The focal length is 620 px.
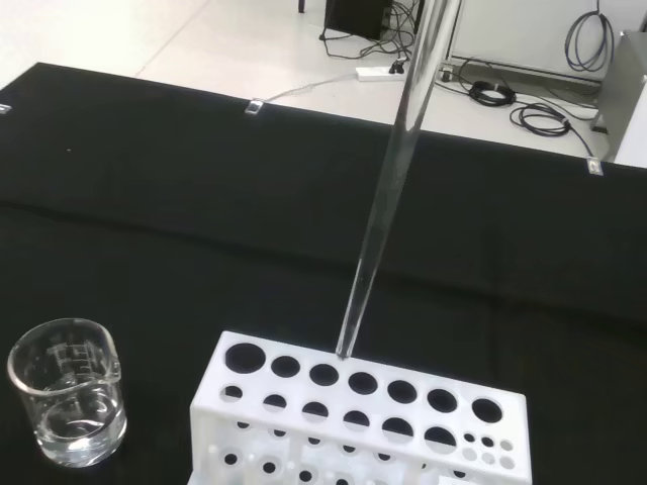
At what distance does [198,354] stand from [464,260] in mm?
318

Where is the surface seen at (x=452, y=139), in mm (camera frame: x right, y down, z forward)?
(186, -153, 914)

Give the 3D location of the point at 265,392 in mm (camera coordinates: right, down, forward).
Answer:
(-43, 105, 433)

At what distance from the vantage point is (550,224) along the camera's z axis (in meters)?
0.77

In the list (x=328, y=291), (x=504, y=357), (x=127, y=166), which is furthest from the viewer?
(x=127, y=166)

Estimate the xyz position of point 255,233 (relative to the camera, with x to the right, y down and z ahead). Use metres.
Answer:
(-0.081, -0.010, 0.697)

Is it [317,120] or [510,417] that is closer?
[510,417]

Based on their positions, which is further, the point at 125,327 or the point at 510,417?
the point at 125,327

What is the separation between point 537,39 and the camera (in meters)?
3.01

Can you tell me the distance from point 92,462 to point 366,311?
281 mm

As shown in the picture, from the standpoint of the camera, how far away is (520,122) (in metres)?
2.90

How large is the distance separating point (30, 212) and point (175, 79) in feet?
7.19

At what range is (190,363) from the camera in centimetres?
55.0

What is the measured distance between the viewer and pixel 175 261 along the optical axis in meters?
0.65

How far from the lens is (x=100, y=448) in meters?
0.46

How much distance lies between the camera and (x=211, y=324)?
58.6 centimetres

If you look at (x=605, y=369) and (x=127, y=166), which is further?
(x=127, y=166)

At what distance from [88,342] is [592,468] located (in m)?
0.41

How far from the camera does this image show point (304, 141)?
86.6 cm

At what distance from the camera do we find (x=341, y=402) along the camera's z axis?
43.5cm

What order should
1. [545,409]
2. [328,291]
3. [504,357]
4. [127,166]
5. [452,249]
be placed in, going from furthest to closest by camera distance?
[127,166]
[452,249]
[328,291]
[504,357]
[545,409]

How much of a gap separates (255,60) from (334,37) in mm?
573

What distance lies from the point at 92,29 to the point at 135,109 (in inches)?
91.47
